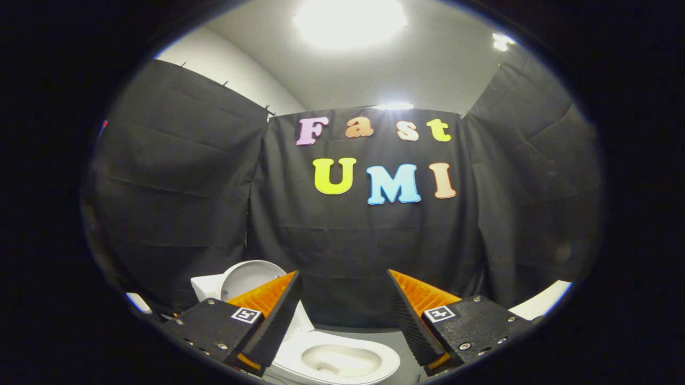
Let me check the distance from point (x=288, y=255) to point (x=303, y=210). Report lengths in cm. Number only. 38.6
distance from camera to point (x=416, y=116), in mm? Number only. 1397
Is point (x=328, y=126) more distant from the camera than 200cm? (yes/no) no
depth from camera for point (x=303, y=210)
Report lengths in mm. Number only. 1180
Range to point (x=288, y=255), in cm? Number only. 110.3
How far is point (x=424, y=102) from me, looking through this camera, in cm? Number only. 229.1
